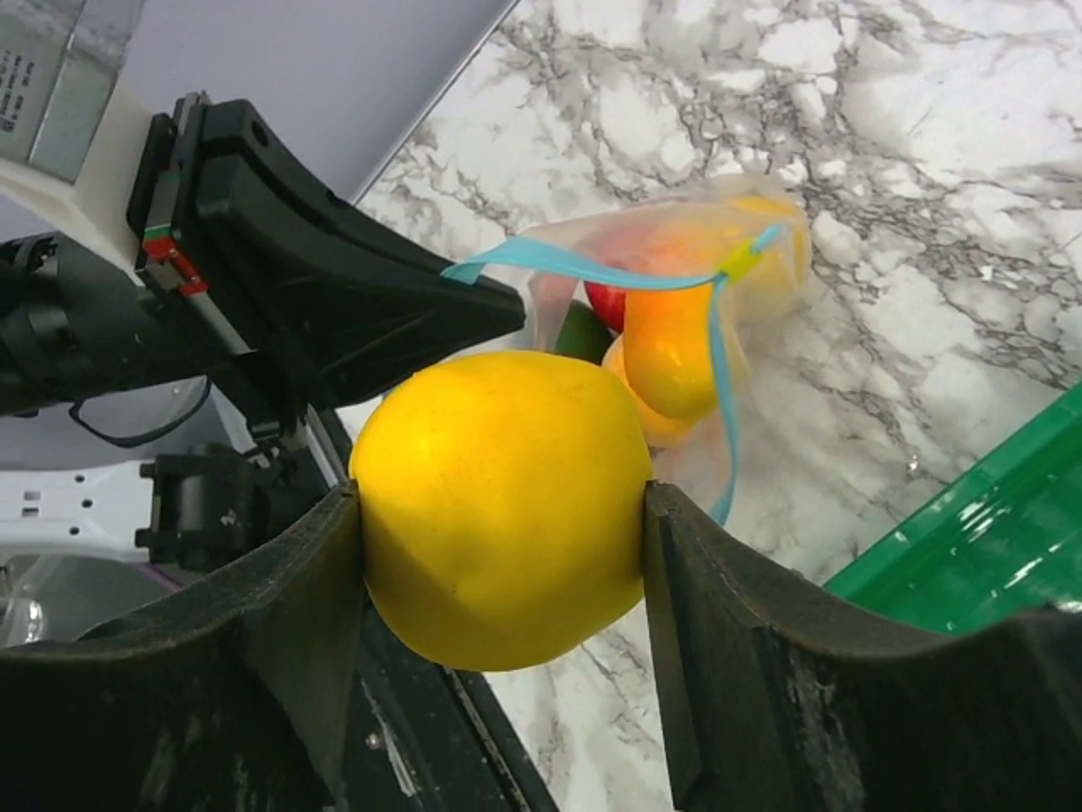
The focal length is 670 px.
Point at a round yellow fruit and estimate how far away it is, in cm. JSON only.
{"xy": [501, 466], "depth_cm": 12.5}
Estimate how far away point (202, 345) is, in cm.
20.0
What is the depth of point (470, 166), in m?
0.58
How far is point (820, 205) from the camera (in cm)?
41.4
